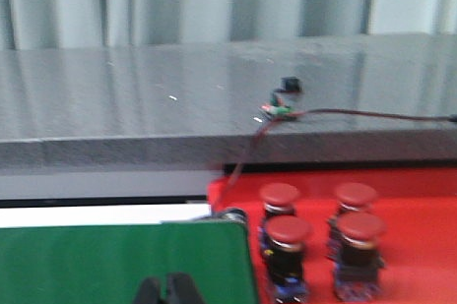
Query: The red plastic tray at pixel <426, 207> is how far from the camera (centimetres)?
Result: I'd estimate 56.7 cm.
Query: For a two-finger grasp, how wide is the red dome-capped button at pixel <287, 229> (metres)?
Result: Just about 0.036 m.
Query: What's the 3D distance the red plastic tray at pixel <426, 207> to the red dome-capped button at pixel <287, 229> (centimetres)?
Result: Looks like 26.1 cm.
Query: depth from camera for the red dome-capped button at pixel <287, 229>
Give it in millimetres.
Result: Somewhere near 403 mm.
